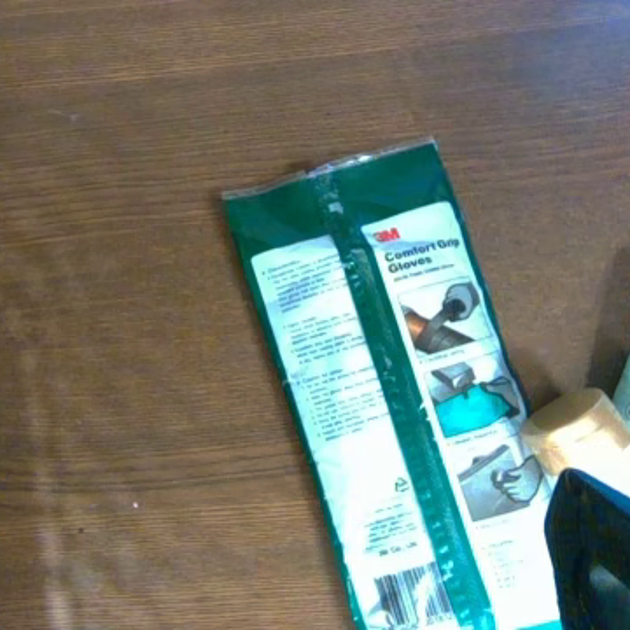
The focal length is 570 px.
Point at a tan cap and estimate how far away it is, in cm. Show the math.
Position in the image: (573, 431)
Edges: (539, 457), (614, 409)
Apparent span = √((614 - 539)² + (457 - 409)²) = 89 px
Physical span ≈ 4.5 cm
Depth = focal length · physical span / apparent span = 570 · 4.5 / 89 = 28.8 cm
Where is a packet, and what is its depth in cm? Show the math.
Position in the image: (371, 298)
Edges: (302, 438), (512, 372)
Apparent span = √((512 - 302)² + (438 - 372)²) = 220 px
Physical span ≈ 12.8 cm
Depth = focal length · physical span / apparent span = 570 · 12.8 / 220 = 33.2 cm
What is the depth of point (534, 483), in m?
0.317
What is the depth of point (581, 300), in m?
0.344
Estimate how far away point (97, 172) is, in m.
0.379
